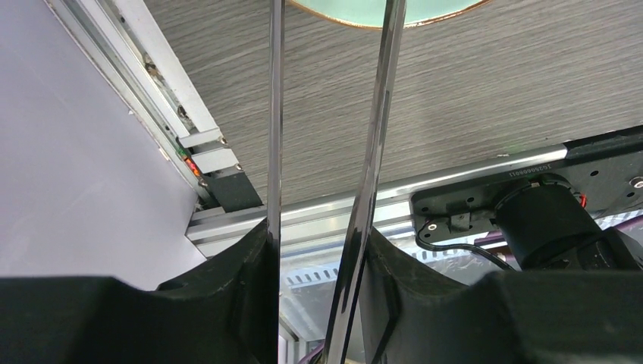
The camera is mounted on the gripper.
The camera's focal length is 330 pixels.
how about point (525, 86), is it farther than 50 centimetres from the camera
No
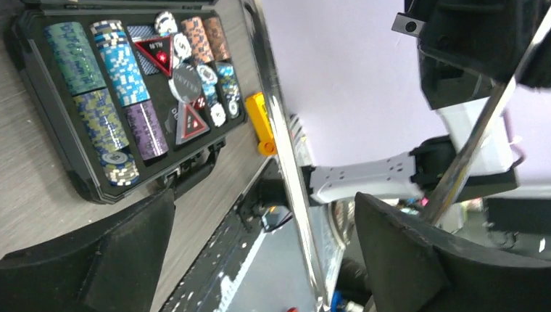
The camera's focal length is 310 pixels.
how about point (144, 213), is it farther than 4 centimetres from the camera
Yes
